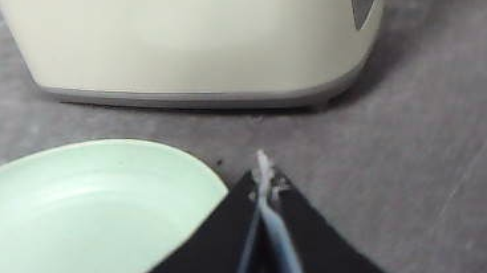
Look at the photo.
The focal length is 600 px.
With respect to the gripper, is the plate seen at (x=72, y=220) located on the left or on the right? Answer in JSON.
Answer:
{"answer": "left"}
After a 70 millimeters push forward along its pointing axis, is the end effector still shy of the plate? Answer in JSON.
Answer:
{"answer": true}
